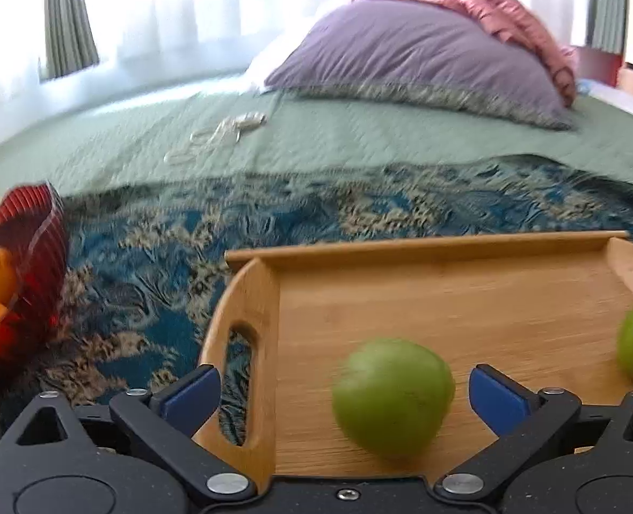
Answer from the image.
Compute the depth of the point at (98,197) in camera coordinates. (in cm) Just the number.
45.3
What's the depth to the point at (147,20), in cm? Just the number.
125.9
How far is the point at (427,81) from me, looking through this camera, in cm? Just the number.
75.2
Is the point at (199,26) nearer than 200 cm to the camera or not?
Yes
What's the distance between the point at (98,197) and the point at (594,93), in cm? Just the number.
143.5
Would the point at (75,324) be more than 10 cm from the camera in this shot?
Yes
